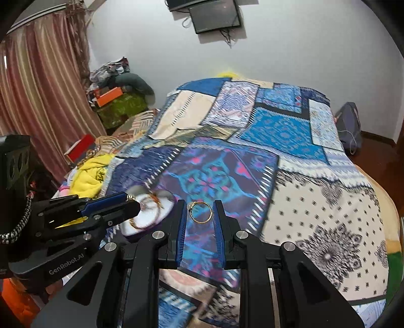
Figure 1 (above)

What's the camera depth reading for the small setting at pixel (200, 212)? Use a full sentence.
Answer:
In this image, the depth of the small setting at pixel (200, 212) is roughly 23.8 cm.
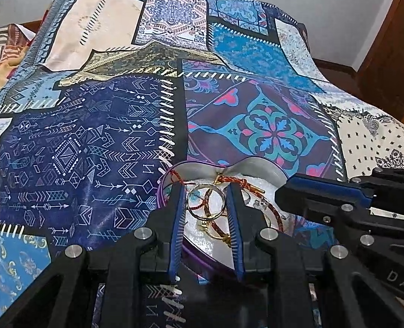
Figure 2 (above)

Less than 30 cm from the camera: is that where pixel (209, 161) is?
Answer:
Yep.
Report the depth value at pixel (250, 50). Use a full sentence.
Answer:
Relative to the camera, pixel (250, 50) sits at a depth of 52.4 cm.
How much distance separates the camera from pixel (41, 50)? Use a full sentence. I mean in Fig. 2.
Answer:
Relative to the camera, pixel (41, 50) sits at a depth of 32.0 cm.
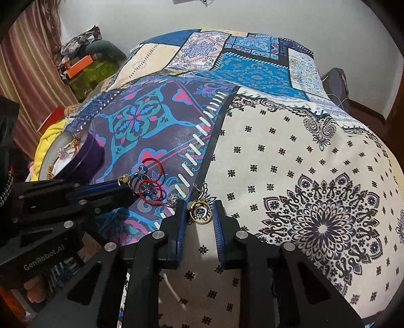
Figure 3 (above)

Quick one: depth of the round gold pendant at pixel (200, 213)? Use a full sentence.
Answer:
In camera coordinates, the round gold pendant at pixel (200, 213) has a depth of 12.5 cm.
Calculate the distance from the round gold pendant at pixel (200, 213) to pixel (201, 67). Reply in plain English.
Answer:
Straight-line distance, the round gold pendant at pixel (200, 213) to pixel (201, 67): 44.1 cm.
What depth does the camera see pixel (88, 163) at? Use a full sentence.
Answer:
The distance from the camera to pixel (88, 163) is 14.7 cm.
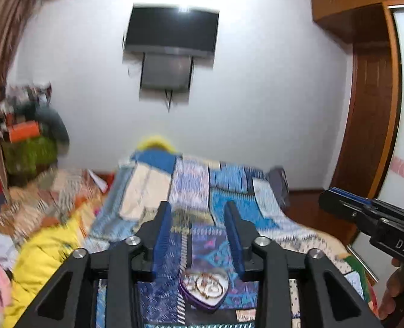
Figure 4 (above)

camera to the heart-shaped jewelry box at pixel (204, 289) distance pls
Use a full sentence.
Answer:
The range from the camera to the heart-shaped jewelry box at pixel (204, 289) is 29.7 cm.
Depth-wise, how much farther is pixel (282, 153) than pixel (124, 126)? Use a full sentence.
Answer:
Relative to pixel (124, 126), pixel (282, 153) is further back by 31.6 cm.
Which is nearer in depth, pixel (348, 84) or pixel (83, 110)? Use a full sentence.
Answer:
Pixel (348, 84) and pixel (83, 110) differ in depth, and the closer of them is pixel (83, 110).
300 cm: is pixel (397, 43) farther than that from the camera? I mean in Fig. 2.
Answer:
Nope.
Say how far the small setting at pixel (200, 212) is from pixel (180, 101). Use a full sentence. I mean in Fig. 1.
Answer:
The actual distance between the small setting at pixel (200, 212) and pixel (180, 101) is close to 54.4 cm.
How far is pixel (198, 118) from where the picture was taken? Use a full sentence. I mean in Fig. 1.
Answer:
In camera coordinates, pixel (198, 118) has a depth of 59.0 cm.
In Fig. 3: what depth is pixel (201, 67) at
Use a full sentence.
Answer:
Pixel (201, 67) appears at a camera distance of 40.4 cm.
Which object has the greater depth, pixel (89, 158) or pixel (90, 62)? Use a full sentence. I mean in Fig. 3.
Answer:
In terms of distance to the camera, between pixel (89, 158) and pixel (90, 62) the larger belongs to pixel (90, 62).
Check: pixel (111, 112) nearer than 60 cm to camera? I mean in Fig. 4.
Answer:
Nope.
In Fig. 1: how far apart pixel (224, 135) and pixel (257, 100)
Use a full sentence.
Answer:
Pixel (257, 100) lies at a distance from pixel (224, 135) of about 30.5 cm.
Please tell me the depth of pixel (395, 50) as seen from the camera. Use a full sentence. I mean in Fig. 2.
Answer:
The picture puts pixel (395, 50) at a depth of 124.9 cm.
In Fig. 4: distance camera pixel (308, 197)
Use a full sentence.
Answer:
From where the picture was taken, pixel (308, 197) is about 201.3 cm away.
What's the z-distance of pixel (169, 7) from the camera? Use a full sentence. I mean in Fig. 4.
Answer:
Pixel (169, 7) has a depth from the camera of 109.3 cm.
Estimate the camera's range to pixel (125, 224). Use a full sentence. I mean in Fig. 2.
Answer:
Pixel (125, 224) sits 15.6 cm from the camera.
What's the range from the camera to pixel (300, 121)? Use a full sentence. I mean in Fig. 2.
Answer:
The z-distance from the camera to pixel (300, 121) is 25.7 cm.
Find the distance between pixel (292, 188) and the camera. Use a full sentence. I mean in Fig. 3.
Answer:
The depth of pixel (292, 188) is 11.4 cm.
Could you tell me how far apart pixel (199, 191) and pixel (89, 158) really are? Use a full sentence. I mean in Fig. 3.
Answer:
Taking depth into account, pixel (199, 191) and pixel (89, 158) are 13.0 cm apart.
